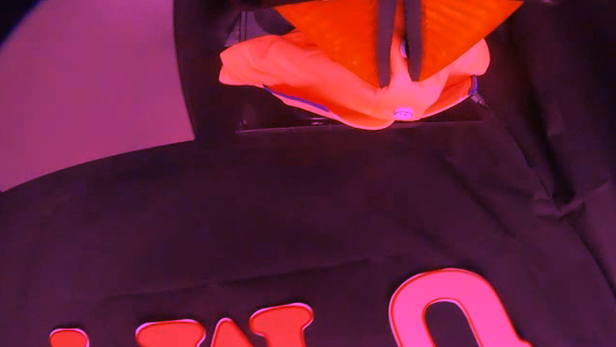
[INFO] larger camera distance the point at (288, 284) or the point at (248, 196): the point at (248, 196)
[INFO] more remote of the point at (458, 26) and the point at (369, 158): the point at (369, 158)
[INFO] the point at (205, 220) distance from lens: 65.8 centimetres
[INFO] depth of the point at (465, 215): 71.9 centimetres
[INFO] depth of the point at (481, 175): 79.7 centimetres
